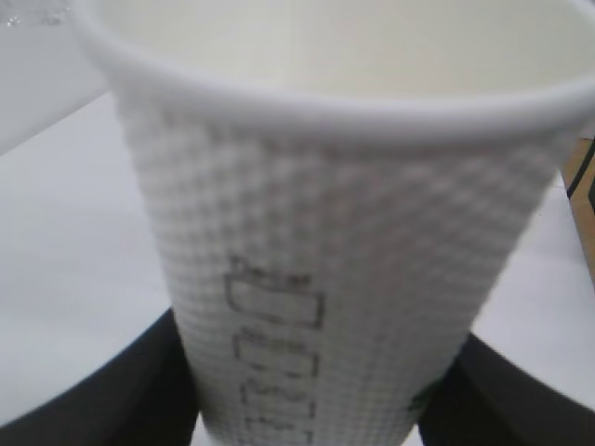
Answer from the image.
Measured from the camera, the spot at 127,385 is 78 millimetres away.
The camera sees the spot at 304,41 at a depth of 110 millimetres.
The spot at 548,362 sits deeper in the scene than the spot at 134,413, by 212 millimetres.
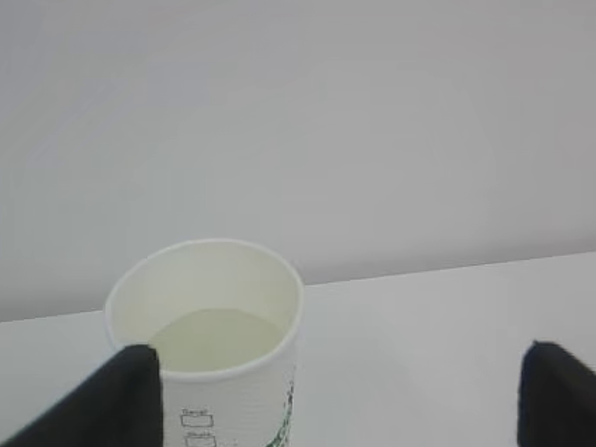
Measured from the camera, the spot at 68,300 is 481 millimetres away.
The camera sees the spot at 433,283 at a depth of 482 millimetres.
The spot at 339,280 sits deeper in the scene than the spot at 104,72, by 122 millimetres.
